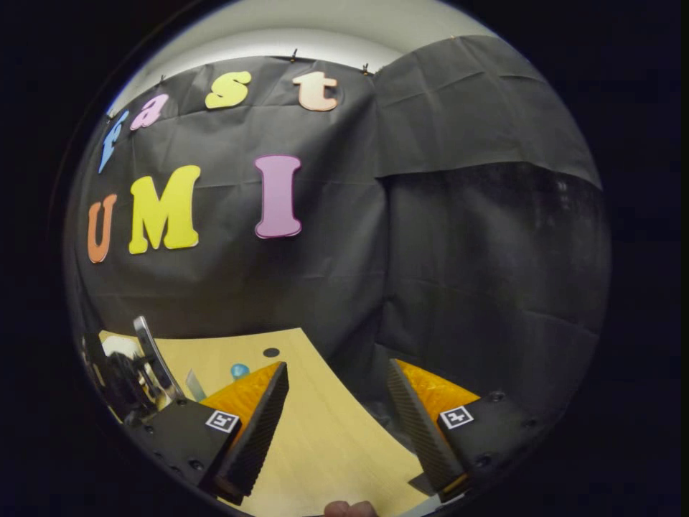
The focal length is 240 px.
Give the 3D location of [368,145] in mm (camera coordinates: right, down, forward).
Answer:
(116, -606, 933)

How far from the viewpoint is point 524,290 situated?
53.5 centimetres

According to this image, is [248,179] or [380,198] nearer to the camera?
[248,179]

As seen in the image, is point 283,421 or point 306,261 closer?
point 283,421

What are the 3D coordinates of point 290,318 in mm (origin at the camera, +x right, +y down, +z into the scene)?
(-204, 257, 803)

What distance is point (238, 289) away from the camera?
28.01 inches

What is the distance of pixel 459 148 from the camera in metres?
0.656

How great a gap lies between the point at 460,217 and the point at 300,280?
0.640 metres

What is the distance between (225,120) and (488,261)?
3.786 ft

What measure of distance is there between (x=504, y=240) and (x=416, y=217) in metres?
0.379

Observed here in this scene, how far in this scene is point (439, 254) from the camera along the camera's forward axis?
79.7 cm

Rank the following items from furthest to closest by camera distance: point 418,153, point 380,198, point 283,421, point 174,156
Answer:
point 380,198 → point 418,153 → point 174,156 → point 283,421

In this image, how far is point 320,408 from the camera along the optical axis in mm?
387

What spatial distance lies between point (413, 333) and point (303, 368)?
539mm

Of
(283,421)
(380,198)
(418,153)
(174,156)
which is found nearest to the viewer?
(283,421)

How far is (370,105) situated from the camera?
3.006 ft

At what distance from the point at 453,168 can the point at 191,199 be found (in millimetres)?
945

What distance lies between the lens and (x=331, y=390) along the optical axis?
1.496ft

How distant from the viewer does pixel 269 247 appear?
2.453 feet

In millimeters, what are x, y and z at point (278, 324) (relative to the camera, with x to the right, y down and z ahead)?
(-247, 284, 787)

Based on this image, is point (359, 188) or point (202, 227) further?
point (359, 188)

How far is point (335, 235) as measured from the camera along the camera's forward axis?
869 millimetres

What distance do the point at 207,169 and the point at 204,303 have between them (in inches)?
21.52
